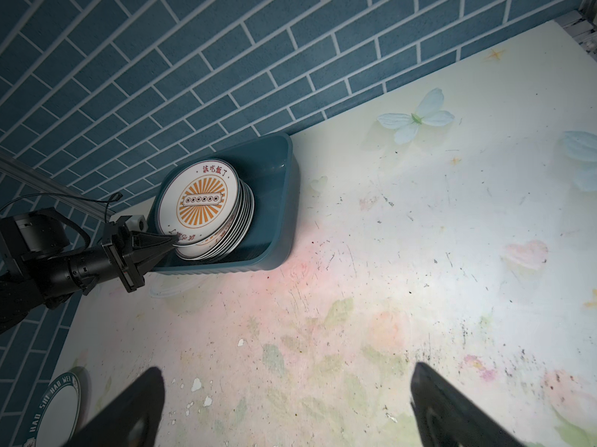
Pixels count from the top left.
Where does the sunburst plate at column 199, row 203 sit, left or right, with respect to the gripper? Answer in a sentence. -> The sunburst plate at column 199, row 203 lies to the gripper's left.
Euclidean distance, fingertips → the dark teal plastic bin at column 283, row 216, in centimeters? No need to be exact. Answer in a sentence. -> The Euclidean distance from the gripper fingertips to the dark teal plastic bin at column 283, row 216 is 29 centimetres.
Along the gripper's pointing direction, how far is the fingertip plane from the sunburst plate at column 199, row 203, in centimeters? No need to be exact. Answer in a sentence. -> The forward distance from the fingertips along the tool axis to the sunburst plate at column 199, row 203 is 41 centimetres.
